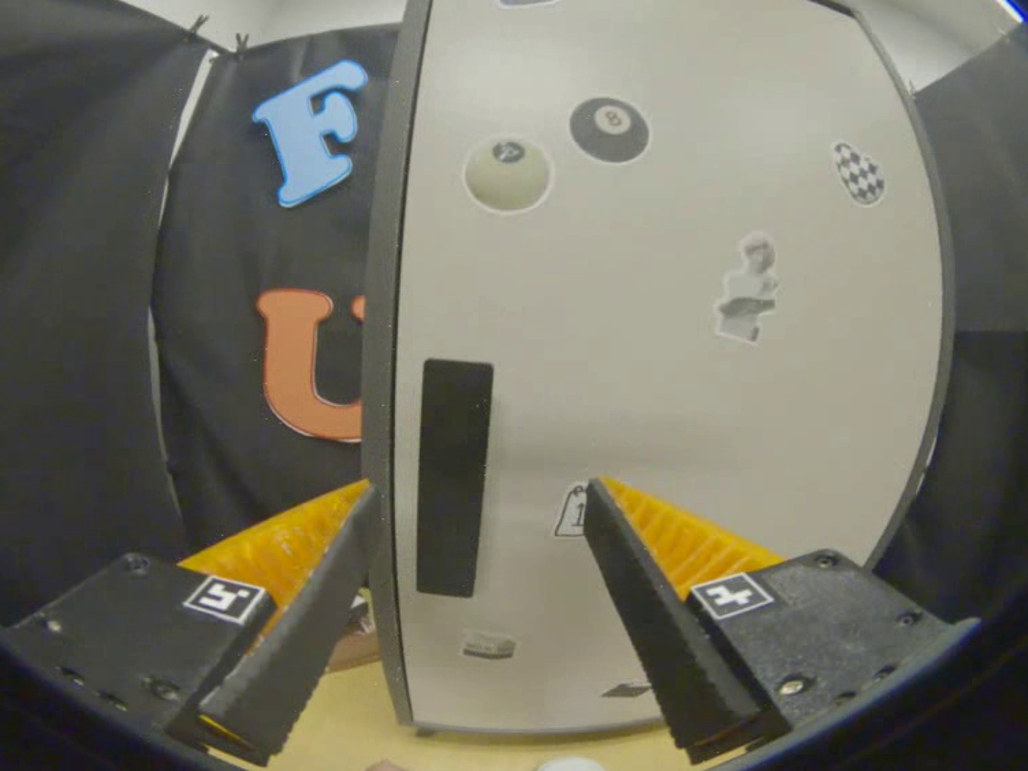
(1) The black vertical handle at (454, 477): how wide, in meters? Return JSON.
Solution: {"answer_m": 0.036}
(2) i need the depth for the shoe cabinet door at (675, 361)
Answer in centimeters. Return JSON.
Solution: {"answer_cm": 21.2}
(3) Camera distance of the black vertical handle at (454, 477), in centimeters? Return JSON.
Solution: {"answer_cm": 22.9}
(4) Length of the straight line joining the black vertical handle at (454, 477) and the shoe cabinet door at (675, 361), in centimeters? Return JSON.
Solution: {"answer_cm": 13.6}
